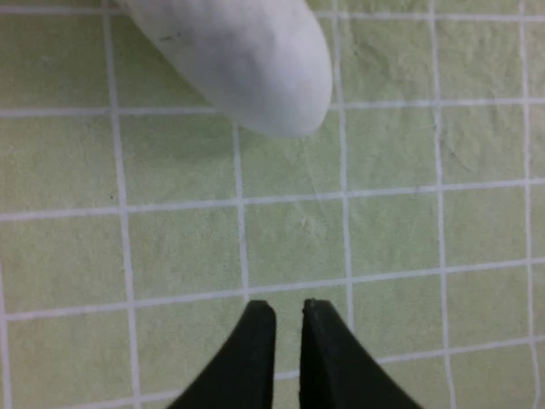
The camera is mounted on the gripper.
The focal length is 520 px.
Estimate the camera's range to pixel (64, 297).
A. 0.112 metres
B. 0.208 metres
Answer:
B
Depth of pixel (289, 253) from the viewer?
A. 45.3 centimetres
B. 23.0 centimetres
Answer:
B
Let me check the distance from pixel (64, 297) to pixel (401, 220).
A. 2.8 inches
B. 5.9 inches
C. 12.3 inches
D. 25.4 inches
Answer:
B
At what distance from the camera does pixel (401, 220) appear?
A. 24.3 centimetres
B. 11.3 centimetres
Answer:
A
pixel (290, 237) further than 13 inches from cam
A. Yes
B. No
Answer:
B
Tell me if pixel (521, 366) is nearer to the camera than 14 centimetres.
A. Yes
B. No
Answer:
B
